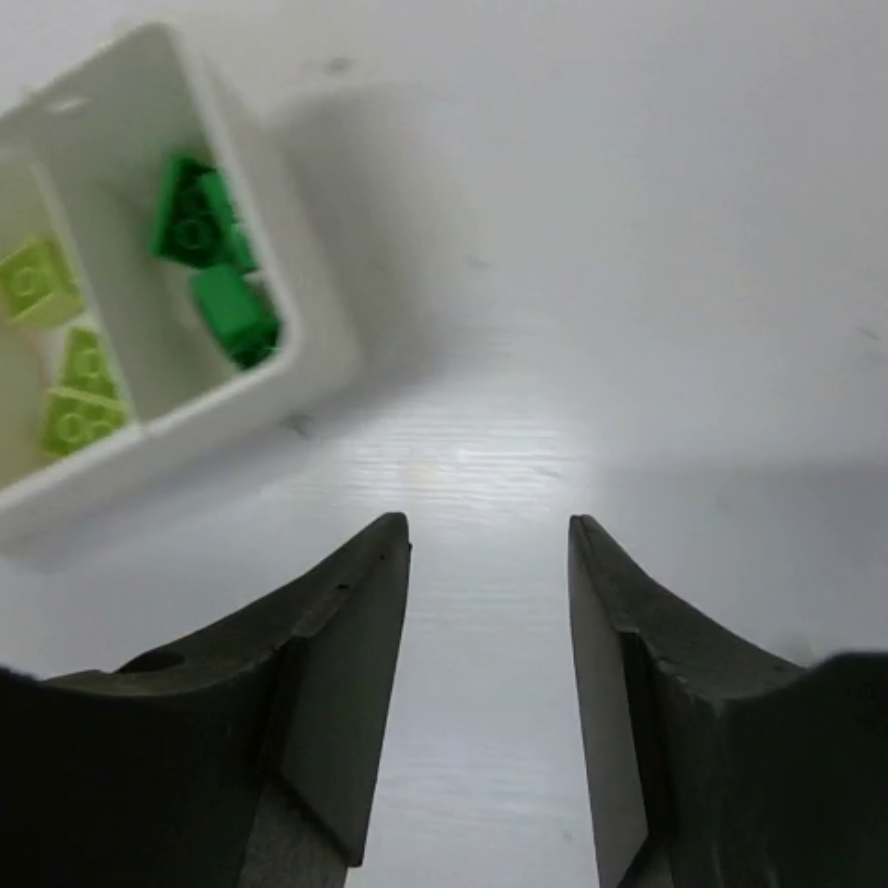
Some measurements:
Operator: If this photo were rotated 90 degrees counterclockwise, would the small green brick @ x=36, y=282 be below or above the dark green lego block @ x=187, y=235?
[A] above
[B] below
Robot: B
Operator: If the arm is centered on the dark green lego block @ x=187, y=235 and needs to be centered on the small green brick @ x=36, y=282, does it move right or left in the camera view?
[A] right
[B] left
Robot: B
